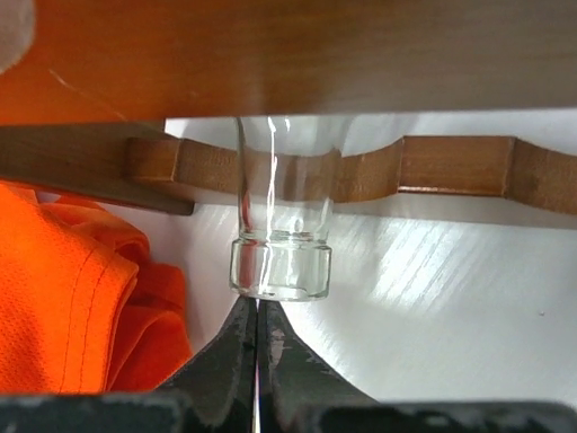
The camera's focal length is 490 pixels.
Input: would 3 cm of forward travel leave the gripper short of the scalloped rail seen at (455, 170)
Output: No.
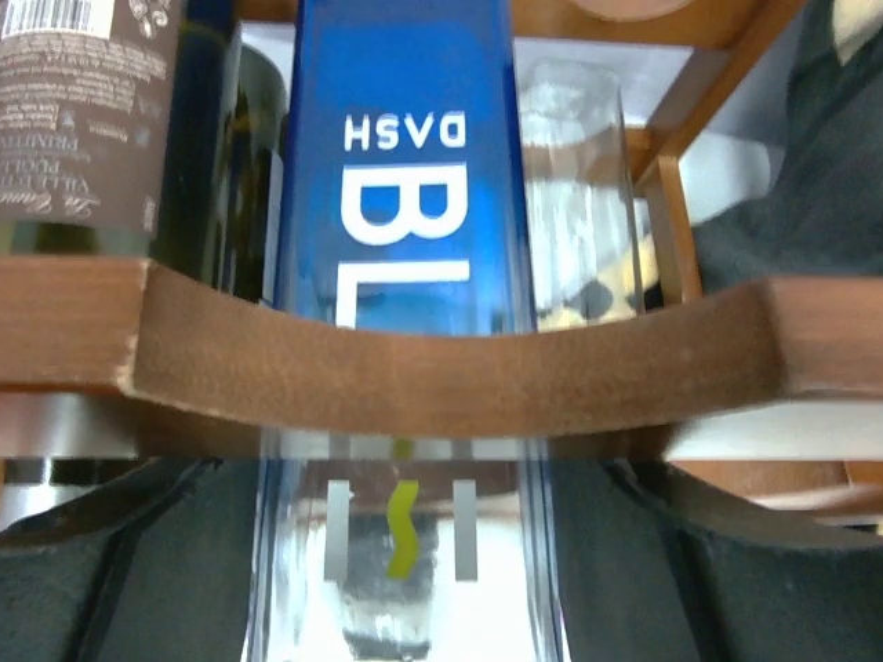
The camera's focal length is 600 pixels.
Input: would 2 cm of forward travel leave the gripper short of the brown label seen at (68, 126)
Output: Yes.
